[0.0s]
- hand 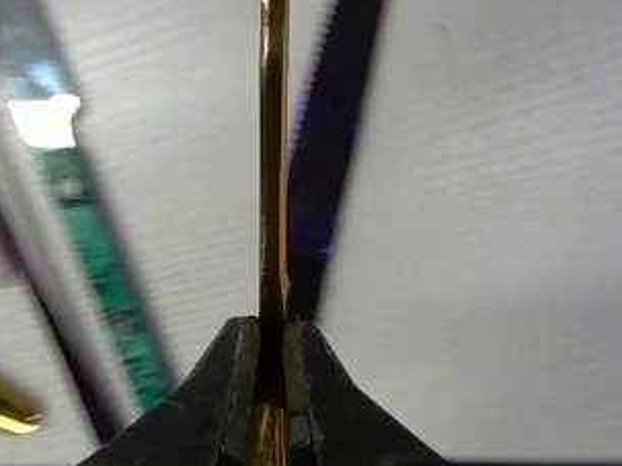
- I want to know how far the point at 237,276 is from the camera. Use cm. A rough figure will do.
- 25 cm.
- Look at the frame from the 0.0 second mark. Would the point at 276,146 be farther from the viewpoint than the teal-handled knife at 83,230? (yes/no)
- No.
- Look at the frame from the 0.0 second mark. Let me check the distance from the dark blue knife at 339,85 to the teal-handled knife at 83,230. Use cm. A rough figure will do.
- 9 cm.
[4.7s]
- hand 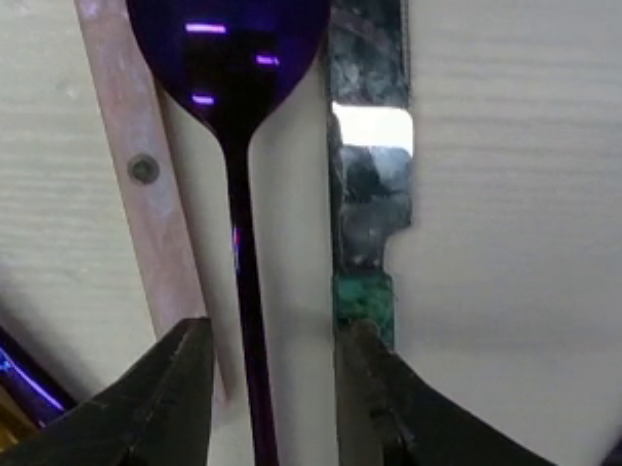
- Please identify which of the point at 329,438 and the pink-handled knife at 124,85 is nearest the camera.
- The pink-handled knife at 124,85.
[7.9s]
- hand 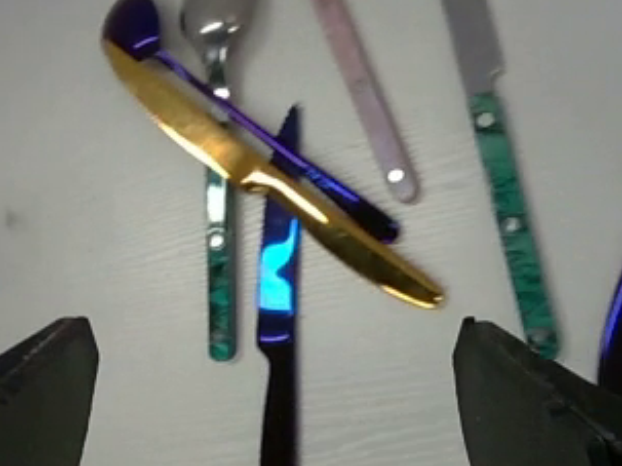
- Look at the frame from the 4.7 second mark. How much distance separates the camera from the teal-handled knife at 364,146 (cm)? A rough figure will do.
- 16 cm.
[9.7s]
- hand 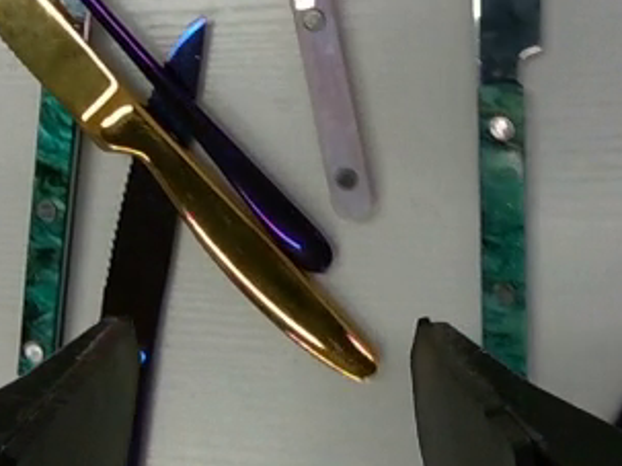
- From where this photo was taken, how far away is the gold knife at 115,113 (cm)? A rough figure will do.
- 23 cm.
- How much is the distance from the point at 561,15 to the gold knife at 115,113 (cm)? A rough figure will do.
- 13 cm.
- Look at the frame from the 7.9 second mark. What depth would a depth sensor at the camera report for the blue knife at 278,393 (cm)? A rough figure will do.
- 37 cm.
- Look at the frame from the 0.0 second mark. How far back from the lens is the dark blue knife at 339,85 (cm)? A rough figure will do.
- 25 cm.
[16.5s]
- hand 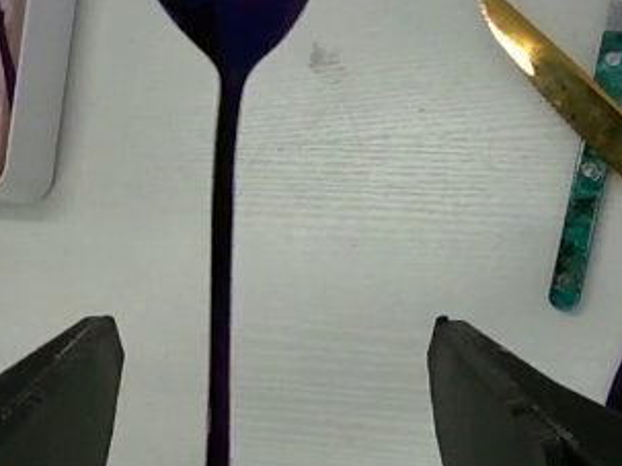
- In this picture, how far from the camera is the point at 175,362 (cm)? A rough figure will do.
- 40 cm.
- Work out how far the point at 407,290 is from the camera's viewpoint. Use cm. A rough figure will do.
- 36 cm.
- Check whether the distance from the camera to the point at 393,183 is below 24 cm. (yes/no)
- No.
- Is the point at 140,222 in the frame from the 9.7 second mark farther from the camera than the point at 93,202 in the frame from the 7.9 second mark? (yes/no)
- No.
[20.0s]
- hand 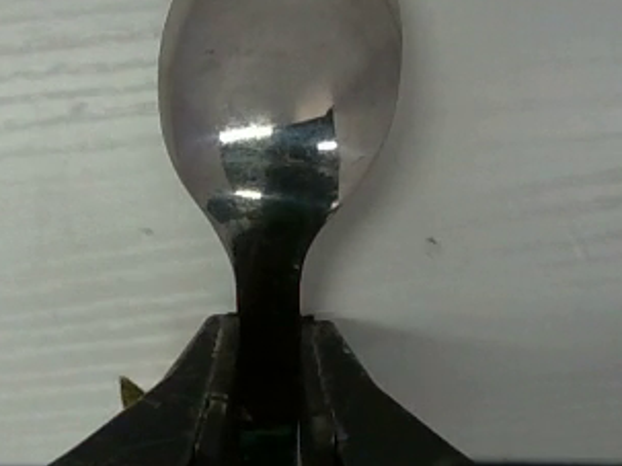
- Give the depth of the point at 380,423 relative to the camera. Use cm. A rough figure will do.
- 9 cm.
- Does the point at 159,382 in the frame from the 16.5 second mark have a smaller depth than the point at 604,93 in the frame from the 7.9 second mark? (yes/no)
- No.
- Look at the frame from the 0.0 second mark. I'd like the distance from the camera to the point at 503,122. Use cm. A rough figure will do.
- 24 cm.
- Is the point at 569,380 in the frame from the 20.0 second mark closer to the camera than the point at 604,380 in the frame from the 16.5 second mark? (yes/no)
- Yes.
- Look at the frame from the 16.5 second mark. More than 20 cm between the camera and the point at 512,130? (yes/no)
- Yes.
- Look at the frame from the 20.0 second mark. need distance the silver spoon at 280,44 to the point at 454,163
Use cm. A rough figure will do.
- 4 cm.
